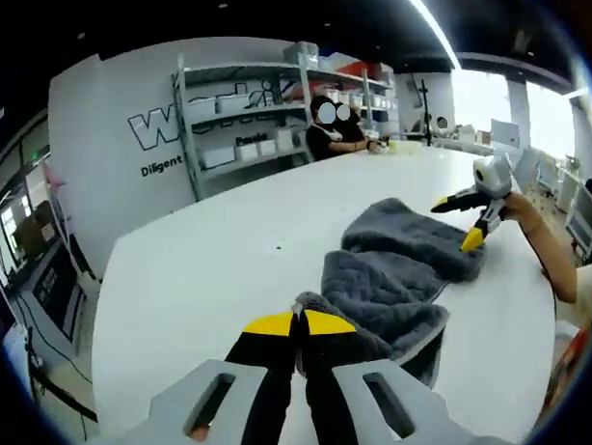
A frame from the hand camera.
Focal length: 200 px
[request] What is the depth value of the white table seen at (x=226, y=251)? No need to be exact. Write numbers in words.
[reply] forty-six centimetres
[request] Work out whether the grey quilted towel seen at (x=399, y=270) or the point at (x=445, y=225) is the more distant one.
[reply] the point at (x=445, y=225)
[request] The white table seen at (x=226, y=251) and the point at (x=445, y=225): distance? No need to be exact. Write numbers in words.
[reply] fifty-one centimetres
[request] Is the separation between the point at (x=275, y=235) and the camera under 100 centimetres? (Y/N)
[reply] Y
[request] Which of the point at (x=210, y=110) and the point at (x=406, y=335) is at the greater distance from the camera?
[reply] the point at (x=210, y=110)
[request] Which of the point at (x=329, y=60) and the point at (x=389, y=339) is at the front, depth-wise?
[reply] the point at (x=389, y=339)
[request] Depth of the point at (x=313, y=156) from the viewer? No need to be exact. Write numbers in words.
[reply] one hundred sixty-five centimetres
